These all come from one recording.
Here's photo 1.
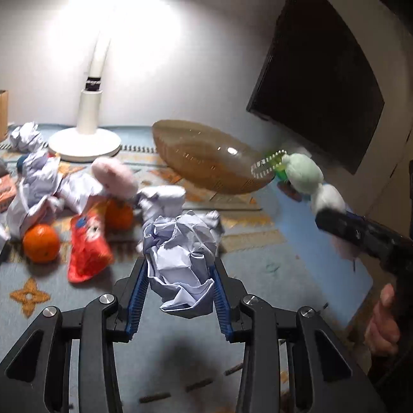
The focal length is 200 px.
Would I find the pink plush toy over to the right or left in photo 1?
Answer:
Left
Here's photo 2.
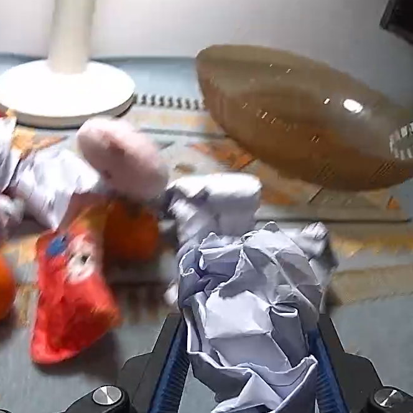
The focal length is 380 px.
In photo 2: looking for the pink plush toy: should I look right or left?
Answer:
Left
